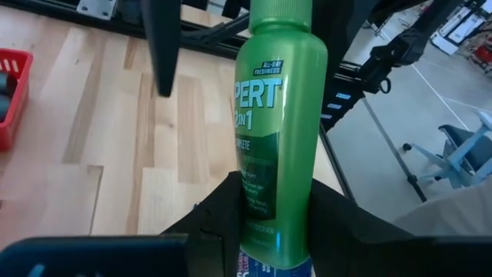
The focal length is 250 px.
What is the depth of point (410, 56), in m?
0.559
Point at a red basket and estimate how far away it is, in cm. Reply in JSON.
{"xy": [16, 60], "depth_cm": 28.3}
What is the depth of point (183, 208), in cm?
30.4
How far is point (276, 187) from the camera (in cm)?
8.4
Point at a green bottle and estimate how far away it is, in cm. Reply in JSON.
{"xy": [282, 57], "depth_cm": 7.9}
